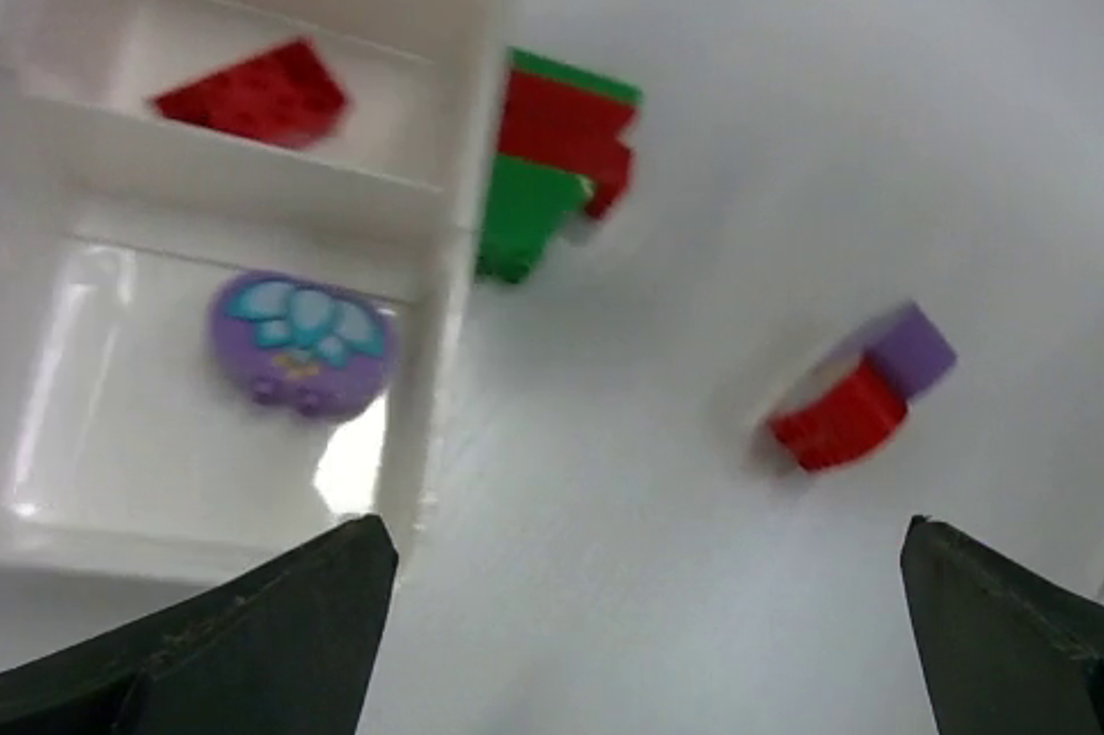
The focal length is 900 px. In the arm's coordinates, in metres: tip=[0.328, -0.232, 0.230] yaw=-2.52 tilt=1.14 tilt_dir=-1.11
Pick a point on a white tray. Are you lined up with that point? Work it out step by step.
White tray: at (104, 452)
Going straight down, the gripper lands at: (479, 607)
Gap right in the picture ~ -0.133 m
Gap up in the picture ~ 0.052 m
Picture right, in the arm's axes = (cos(yaw), sin(yaw)) = (cos(-2.52), sin(-2.52)) = (-0.813, -0.582)
Picture up, in the arm's axes = (-sin(yaw), cos(yaw)) = (0.582, -0.813)
Move = gap right * picture right + gap up * picture up = -0.133 * (-0.813, -0.582) + 0.052 * (0.582, -0.813) = (0.138, 0.035) m
Goal = tip + move = (0.328, -0.232) + (0.138, 0.035) = (0.466, -0.197) m
Length of the move = sqrt(0.138**2 + 0.035**2) = 0.142 m
Lined up (within 0.02 m)? 0.142 >= 0.02, so no
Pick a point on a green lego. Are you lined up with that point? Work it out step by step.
Green lego: at (530, 195)
Going straight down, the gripper lands at: (479, 607)
Gap right in the picture ~ 0.008 m
Gap up in the picture ~ 0.161 m
Picture right, in the arm's axes = (cos(yaw), sin(yaw)) = (cos(-2.52), sin(-2.52)) = (-0.813, -0.582)
Picture up, in the arm's axes = (-sin(yaw), cos(yaw)) = (0.582, -0.813)
Move = gap right * picture right + gap up * picture up = 0.008 * (-0.813, -0.582) + 0.161 * (0.582, -0.813) = (0.087, -0.136) m
Goal = tip + move = (0.328, -0.232) + (0.087, -0.136) = (0.415, -0.368) m
Length of the move = sqrt(0.087**2 + (-0.136)**2) = 0.161 m
Lined up (within 0.02 m)? 0.161 >= 0.02, so no
